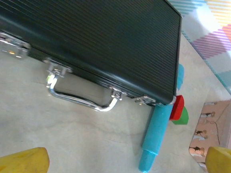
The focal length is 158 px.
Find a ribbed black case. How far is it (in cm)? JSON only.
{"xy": [99, 44], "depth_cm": 20.0}
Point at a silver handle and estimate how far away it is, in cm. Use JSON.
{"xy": [76, 99], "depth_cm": 22.8}
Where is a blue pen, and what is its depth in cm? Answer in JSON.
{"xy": [157, 128], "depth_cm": 29.3}
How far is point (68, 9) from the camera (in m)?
0.181
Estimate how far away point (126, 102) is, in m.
0.293
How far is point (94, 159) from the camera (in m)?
0.241
